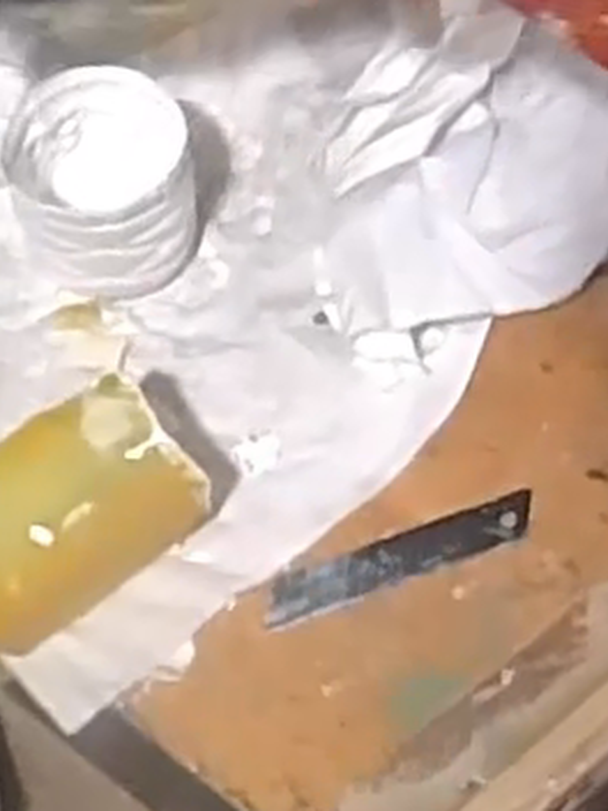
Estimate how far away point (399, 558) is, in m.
0.482
